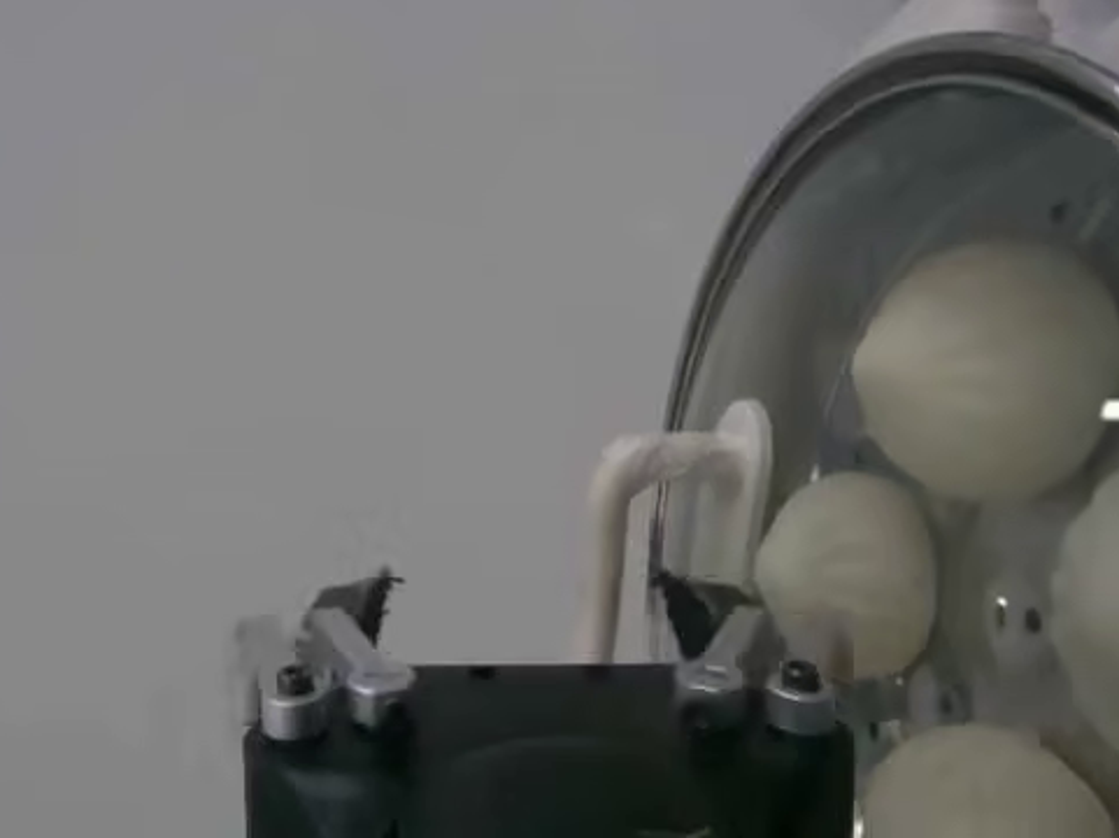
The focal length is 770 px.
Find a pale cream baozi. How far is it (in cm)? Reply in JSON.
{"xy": [845, 569], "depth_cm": 25.5}
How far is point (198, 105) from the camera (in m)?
0.492
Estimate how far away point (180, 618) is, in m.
0.493
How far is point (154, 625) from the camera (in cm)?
49.2
